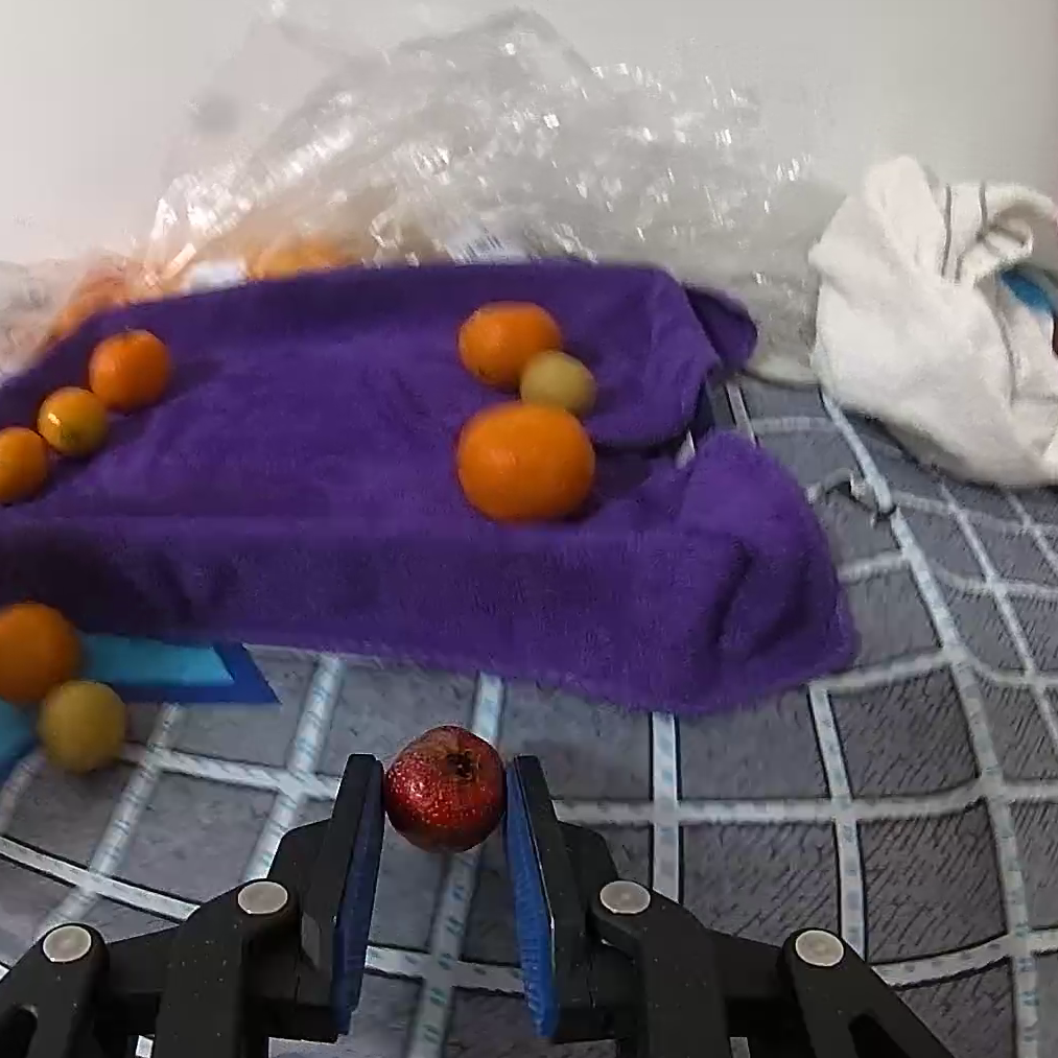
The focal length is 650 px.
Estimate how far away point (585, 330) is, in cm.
26.6
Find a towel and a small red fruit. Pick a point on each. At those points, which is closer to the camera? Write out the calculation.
Towel: at (327, 487), depth ≈ 21.7 cm
Small red fruit: at (441, 785), depth ≈ 10.9 cm
Depths: 10.9 < 21.7
Closer to the camera: small red fruit
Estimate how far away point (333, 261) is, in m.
0.346
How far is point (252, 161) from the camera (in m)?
0.343
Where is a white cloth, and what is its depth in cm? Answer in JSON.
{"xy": [950, 320], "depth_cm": 16.4}
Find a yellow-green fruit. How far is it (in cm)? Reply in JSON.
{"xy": [80, 724], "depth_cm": 14.5}
